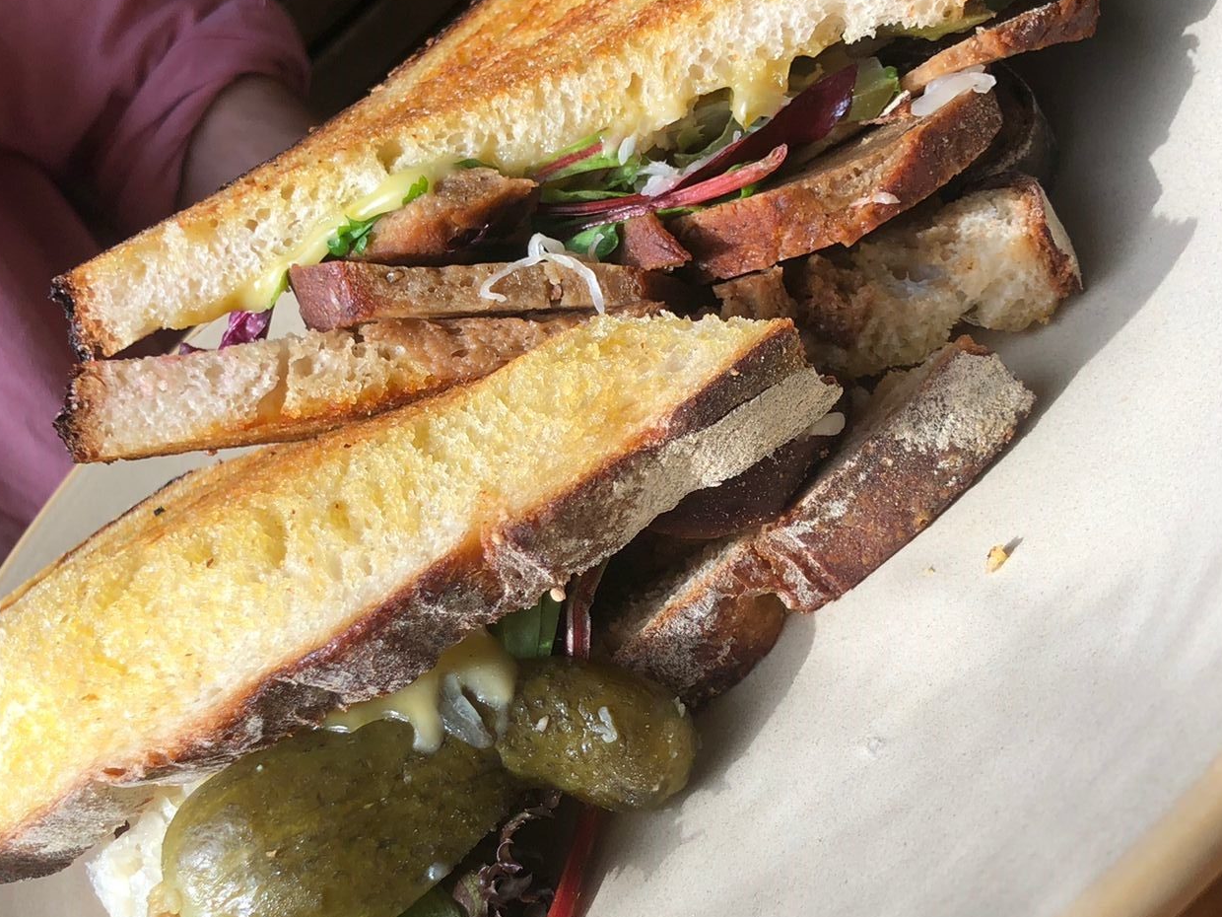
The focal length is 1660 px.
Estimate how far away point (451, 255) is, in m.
0.231
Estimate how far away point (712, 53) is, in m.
0.220
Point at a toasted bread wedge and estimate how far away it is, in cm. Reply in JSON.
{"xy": [600, 52], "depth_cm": 22.5}
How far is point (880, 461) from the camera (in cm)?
20.3
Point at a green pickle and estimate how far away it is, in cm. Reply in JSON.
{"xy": [321, 844], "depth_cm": 20.6}
